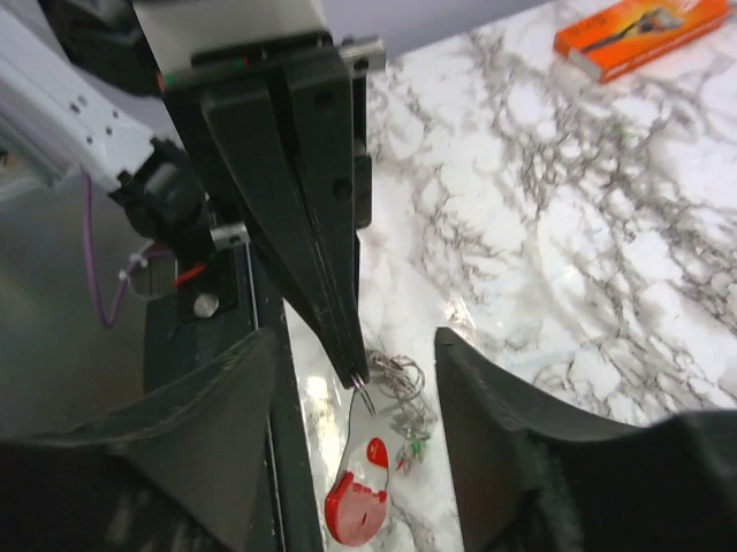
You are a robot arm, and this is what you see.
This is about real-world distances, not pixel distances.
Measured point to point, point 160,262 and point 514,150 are 454mm apart.
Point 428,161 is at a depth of 554mm.
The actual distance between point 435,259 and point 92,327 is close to 409mm.
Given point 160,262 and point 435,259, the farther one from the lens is point 160,262.
